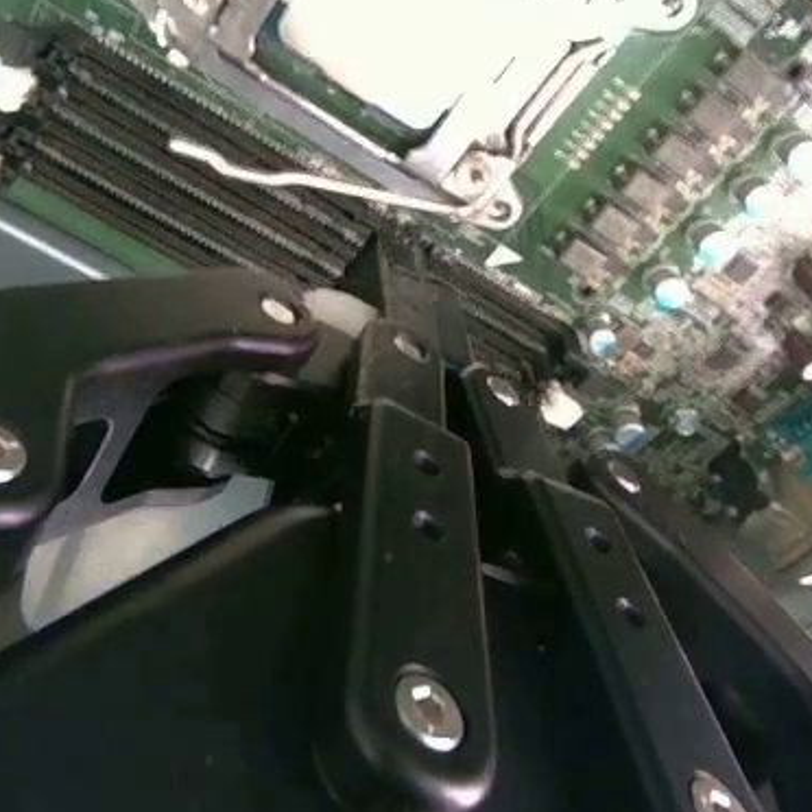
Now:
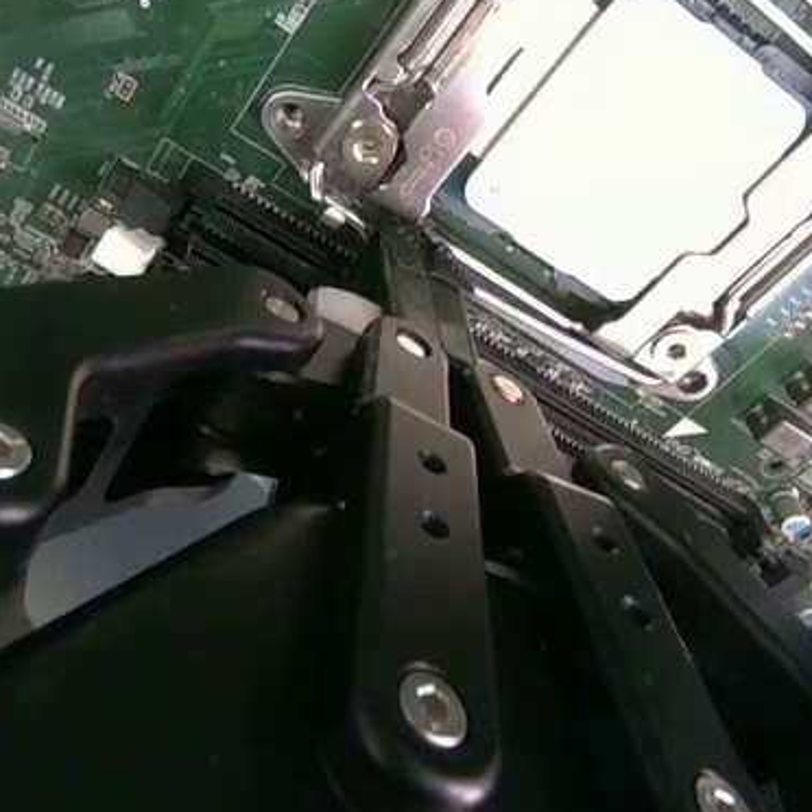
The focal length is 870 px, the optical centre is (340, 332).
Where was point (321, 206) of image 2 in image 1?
[165, 51]
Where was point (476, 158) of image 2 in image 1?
[286, 3]
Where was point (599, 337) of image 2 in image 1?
[409, 164]
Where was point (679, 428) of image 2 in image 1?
[497, 257]
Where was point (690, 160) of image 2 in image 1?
[459, 0]
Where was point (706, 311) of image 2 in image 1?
[498, 142]
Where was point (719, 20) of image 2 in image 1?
out of view
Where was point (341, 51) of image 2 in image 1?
out of view
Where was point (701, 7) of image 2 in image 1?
out of view
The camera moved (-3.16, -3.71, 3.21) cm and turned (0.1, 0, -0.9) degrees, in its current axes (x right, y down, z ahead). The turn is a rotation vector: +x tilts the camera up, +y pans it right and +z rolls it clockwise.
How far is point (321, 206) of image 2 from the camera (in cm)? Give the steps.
Match in image 1: (165, 51)
Lens distortion: small
With the camera's turn undone = (165, 51) rotated by (-0.1, 0, 0.9) degrees = (170, 50)
Parallax in y = 50 − 206 = -156 px
Pixels from centre = 50 − 332 = -282 px
Depth = (focal length × move down − pixels from centre × move ahead) / parallax = (870 × (-3.71) − (-282) × 3.21) / (-156) = (-3227.7 − (-905.22)) / (-156) = -2322.48 / (-156) = 14.9 cm
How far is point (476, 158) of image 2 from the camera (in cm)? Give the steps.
Match in image 1: (286, 3)
Lens distortion: small
With the camera's turn undone = (286, 3) rotated by (-0.1, 0, 0.9) degrees = (291, 4)
Parallax in x = 291 − 476 = -185 px
Pixels from centre = 291 − 340 = -49 px
Depth = (focal length × move right − pixels from centre × move ahead) / parallax = (870 × (-3.16) − (-49) × 3.21) / (-185) = (-2749.2 − (-157.29)) / (-185) = -2591.91 / (-185) = 14.0 cm
